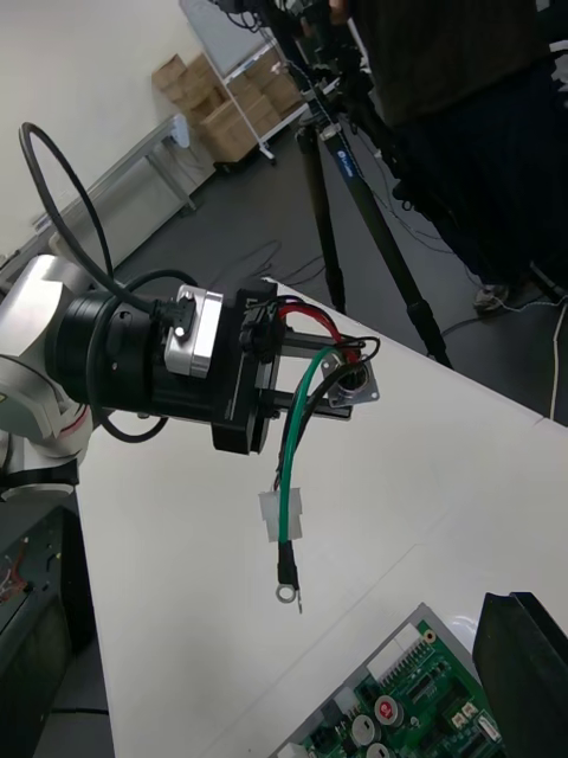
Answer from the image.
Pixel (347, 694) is 15.8 centimeters above the tabletop.
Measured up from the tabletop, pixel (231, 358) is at 40.8 centimeters.
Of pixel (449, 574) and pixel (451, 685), pixel (451, 685) is higher.
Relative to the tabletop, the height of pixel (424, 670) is 15.1 centimeters.
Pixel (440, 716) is 15.0 centimeters above the tabletop.
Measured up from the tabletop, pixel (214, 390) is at 40.3 centimeters.
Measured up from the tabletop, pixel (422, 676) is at 15.1 centimeters.
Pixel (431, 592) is 0.0 centimeters above the tabletop.
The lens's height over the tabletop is 55.2 centimeters.
